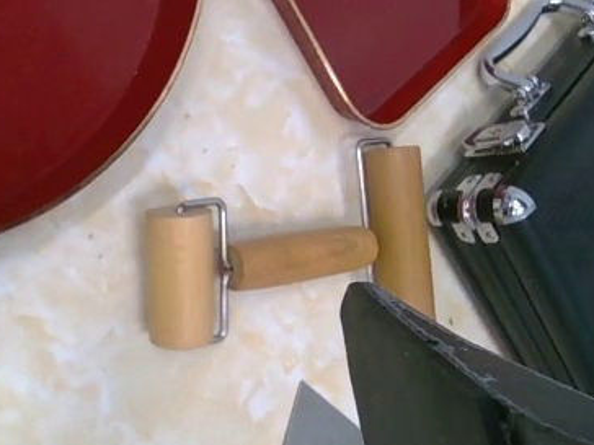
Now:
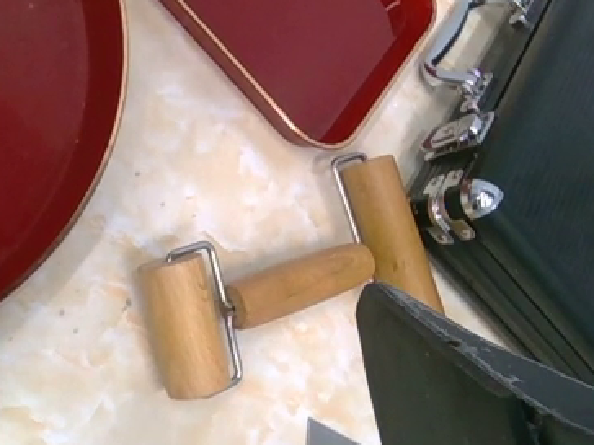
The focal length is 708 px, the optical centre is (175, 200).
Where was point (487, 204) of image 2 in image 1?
[518, 212]
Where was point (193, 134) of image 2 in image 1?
[247, 86]
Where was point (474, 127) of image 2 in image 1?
[521, 134]
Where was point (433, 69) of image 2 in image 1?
[492, 67]
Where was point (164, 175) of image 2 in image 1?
[211, 121]
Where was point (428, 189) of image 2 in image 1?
[462, 187]
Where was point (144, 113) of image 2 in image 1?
[204, 57]
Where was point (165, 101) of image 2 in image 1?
[227, 49]
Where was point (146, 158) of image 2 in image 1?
[197, 102]
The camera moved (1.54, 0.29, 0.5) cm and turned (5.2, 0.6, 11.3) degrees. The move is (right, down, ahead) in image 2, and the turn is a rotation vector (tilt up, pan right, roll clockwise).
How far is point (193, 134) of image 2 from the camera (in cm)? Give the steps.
Same point in image 1: (247, 86)
Lens distortion: small
Without the rotation = (247, 86) rotated by (-5.2, -0.6, -11.3) degrees = (222, 140)
Parallax in x = 222 − 193 = 29 px
Pixels from centre = 222 − 175 = 47 px
Depth = (focal length × move right − pixels from centre × move ahead) ÷ parallax = (708 × 1.54 − 47 × 0.5) ÷ 29 = (1090.32 − 23.5) ÷ 29 = 1066.82 ÷ 29 = 36.8 cm
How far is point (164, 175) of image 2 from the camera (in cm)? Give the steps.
Same point in image 1: (211, 121)
Lens distortion: small
Without the rotation = (211, 121) rotated by (-5.2, -0.6, -11.3) degrees = (194, 180)
Parallax in x = 194 − 164 = 30 px
Pixels from centre = 194 − 175 = 19 px
Depth = (focal length × move right − pixels from centre × move ahead) ÷ parallax = (708 × 1.54 − 19 × 0.5) ÷ 30 = (1090.32 − 9.5) ÷ 30 = 1080.82 ÷ 30 = 36.0 cm
